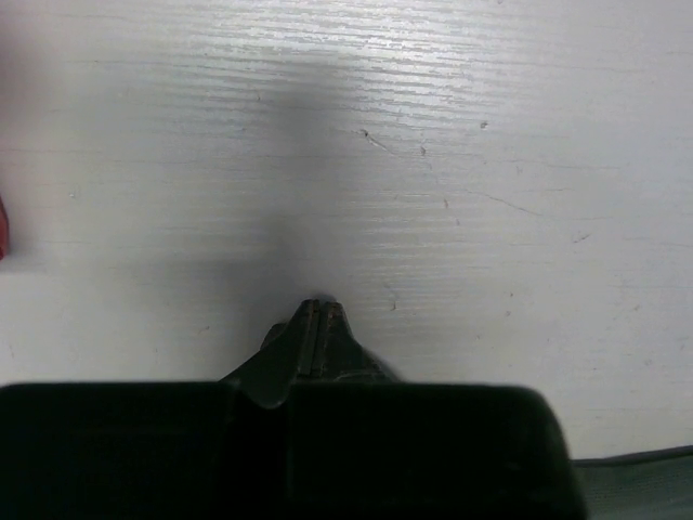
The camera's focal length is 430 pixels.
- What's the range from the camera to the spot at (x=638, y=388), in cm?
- Approximately 17.3 centimetres.
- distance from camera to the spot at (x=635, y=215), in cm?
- Approximately 14.5 centimetres.
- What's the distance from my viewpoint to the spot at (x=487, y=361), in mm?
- Approximately 163 millimetres.
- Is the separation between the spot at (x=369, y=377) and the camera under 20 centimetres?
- Yes.
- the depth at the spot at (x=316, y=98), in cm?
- Approximately 12.6 centimetres.
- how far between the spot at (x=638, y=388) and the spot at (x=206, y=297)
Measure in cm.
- Approximately 17.5 centimetres.
